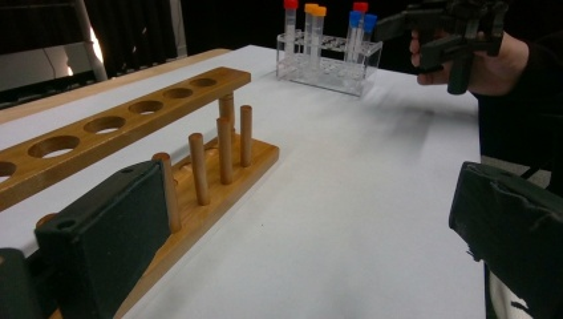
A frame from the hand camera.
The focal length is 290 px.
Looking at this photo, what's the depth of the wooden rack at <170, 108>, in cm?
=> 19 centimetres.
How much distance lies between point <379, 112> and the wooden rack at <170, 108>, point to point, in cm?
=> 31 centimetres.
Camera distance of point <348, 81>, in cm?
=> 48 centimetres.
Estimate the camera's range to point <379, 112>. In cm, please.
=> 42 centimetres.
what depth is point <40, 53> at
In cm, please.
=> 141 centimetres.
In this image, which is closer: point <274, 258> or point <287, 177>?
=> Point <274, 258>.
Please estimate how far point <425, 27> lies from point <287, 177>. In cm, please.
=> 26 centimetres.
